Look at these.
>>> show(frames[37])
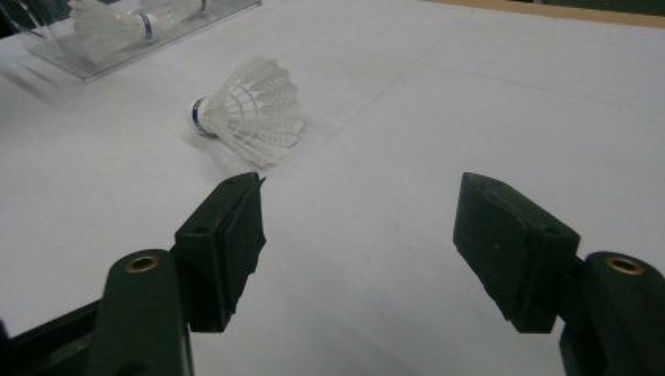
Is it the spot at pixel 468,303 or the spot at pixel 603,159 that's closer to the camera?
the spot at pixel 468,303
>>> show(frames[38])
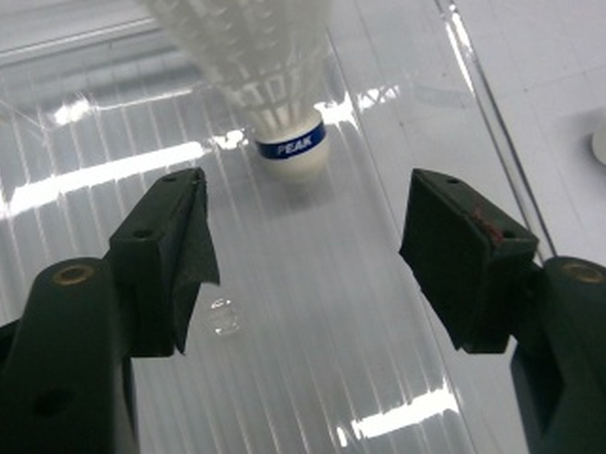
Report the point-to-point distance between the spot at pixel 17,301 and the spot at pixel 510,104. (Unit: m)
0.217 m
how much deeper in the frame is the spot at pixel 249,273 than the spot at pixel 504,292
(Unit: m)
0.077 m
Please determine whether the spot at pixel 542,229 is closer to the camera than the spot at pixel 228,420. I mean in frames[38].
nope
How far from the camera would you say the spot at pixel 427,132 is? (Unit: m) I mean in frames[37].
0.227 m
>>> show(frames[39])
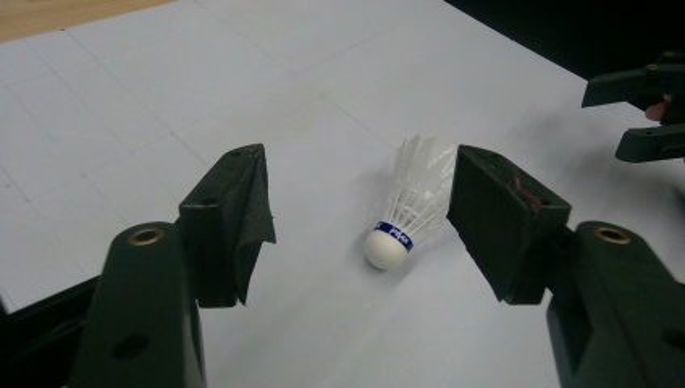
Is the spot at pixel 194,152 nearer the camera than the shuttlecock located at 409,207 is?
nope
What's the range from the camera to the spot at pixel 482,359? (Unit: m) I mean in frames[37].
0.126 m
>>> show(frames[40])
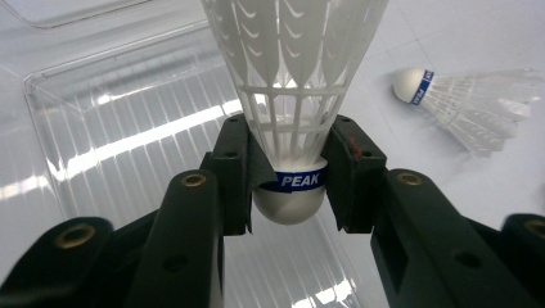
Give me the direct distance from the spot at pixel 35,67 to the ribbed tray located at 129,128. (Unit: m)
0.080 m
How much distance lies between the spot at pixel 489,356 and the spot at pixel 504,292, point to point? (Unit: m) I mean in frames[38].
0.098 m
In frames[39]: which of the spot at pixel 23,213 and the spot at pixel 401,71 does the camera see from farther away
the spot at pixel 401,71
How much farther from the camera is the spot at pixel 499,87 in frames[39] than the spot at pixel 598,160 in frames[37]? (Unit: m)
0.176 m
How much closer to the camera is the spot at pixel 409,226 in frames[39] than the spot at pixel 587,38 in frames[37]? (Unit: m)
0.095 m
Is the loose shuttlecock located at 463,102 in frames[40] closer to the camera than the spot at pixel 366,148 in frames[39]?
yep
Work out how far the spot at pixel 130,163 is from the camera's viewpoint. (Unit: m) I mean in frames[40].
0.187 m
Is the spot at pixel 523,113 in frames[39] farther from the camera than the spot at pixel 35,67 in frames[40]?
yep
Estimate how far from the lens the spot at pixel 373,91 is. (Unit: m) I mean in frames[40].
0.217 m
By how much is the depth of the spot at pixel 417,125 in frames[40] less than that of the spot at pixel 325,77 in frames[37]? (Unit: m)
0.078 m
